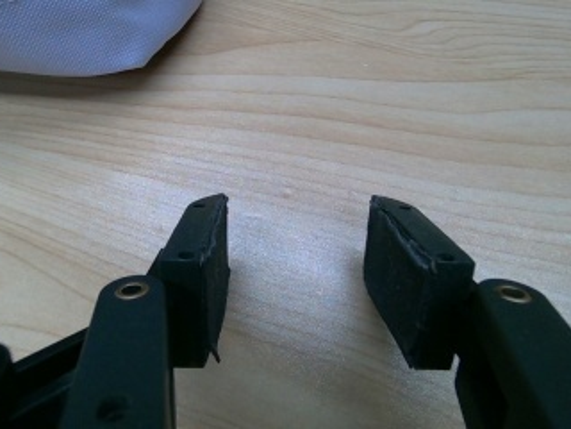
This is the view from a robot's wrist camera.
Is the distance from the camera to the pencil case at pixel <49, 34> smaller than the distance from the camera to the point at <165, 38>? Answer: yes
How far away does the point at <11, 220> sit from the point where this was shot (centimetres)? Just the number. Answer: 11.8
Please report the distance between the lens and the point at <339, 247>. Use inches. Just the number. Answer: 4.5
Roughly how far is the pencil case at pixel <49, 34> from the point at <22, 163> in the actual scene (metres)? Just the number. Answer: 0.044
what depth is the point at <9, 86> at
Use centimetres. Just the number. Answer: 15.0
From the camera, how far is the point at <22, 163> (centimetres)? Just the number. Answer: 13.0
